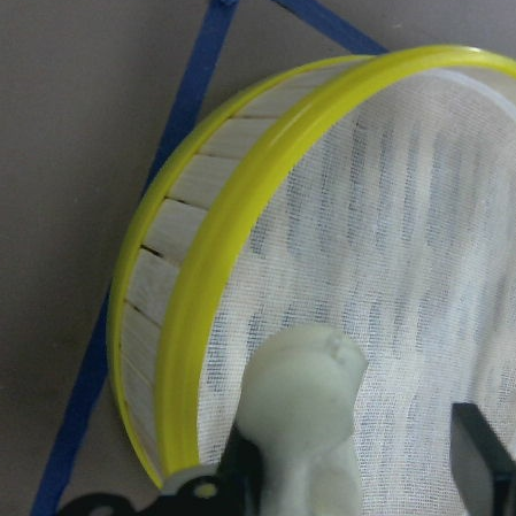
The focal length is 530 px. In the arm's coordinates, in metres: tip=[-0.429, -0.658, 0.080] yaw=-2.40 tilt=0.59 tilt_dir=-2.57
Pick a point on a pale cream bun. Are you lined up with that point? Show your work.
Pale cream bun: at (302, 413)
Spot straight below the gripper: (242, 348)
Error right in the picture: about -0.023 m (measured in the arm's xy plane; from this camera angle, the point appears right of the landing spot)
Error up in the picture: about 0.017 m (measured in the arm's xy plane; from this camera angle, the point appears below the landing spot)
Picture right, in the arm's axes = (cos(yaw), sin(yaw)) = (cos(-2.40), sin(-2.40)) = (-0.737, -0.675)
Picture up, in the arm's axes = (-sin(yaw), cos(yaw)) = (0.675, -0.737)
Move = error right * picture right + error up * picture up = -0.023 * (-0.737, -0.675) + 0.017 * (0.675, -0.737) = (0.028, 0.003) m
Target = tip + move = (-0.429, -0.658) + (0.028, 0.003) = (-0.401, -0.655) m
Length of the move = sqrt(0.028^2 + 0.003^2) = 0.028 m
Lined up (within 0.02 m)? 0.028 >= 0.02, so no
